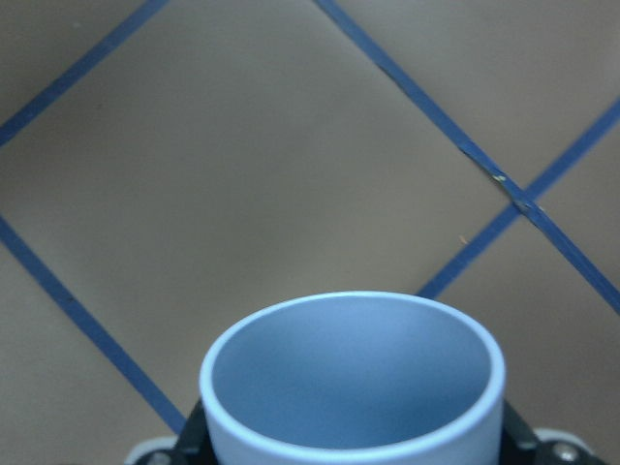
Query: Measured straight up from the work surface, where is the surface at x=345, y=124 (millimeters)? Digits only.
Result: 0
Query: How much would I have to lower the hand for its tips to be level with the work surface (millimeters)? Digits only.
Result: 104
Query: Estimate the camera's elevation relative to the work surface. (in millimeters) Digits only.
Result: 268
